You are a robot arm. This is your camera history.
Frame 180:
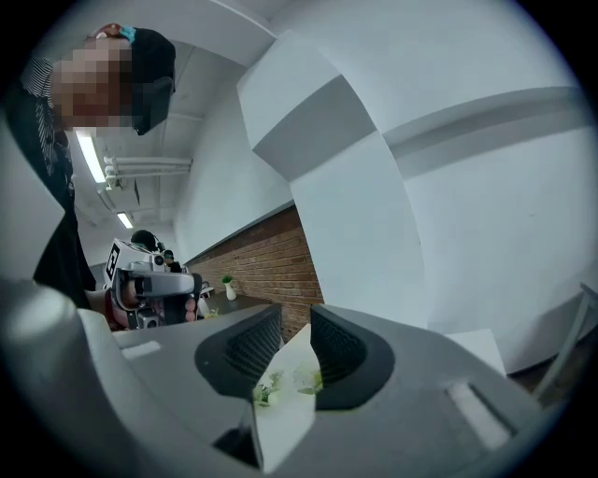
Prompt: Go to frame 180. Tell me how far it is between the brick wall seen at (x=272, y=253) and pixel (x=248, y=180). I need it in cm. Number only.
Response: 53.6

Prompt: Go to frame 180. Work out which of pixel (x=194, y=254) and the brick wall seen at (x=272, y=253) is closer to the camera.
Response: brick wall seen at (x=272, y=253)

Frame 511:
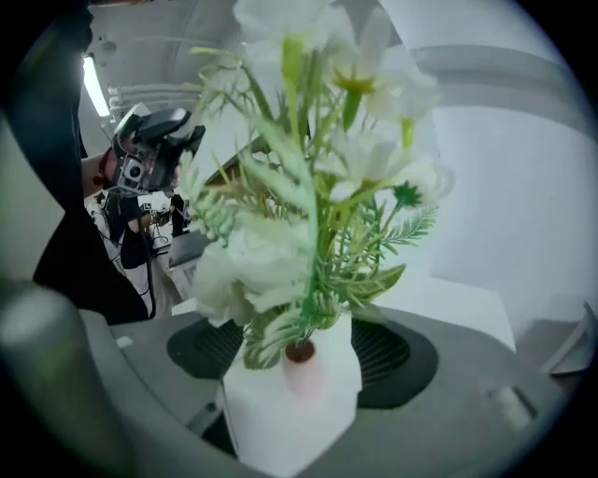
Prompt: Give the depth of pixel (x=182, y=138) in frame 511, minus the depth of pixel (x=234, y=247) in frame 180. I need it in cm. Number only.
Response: -126.2

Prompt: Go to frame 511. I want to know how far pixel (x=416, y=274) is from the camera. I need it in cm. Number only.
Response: 35.2

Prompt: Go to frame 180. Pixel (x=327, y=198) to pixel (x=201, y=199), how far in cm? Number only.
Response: 159.2

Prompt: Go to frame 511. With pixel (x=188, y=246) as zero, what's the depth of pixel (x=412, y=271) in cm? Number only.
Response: -69.0

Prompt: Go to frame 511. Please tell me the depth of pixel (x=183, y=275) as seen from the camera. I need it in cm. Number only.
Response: 77.2

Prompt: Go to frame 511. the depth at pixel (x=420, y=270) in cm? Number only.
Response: 34.2

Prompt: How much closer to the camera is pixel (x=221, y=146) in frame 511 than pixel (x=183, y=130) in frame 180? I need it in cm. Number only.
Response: 25.2

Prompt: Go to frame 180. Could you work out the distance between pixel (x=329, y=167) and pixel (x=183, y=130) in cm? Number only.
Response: 217.3

